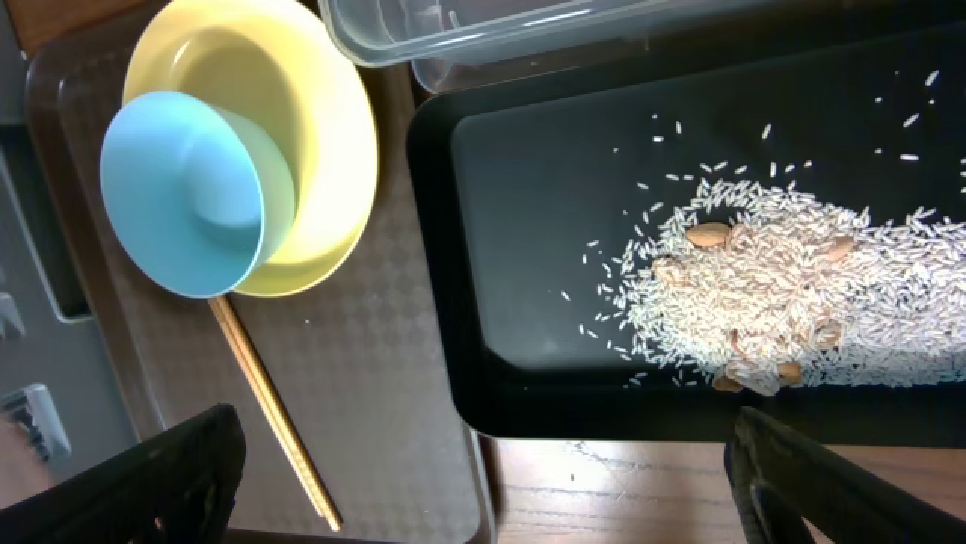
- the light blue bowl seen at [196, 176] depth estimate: 331 millimetres
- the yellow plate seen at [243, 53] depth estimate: 298 millimetres
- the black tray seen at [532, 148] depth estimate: 267 millimetres
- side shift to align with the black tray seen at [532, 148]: 28 millimetres right
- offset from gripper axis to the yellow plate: 146 millimetres left, then 68 millimetres up
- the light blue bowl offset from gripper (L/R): 193 millimetres left
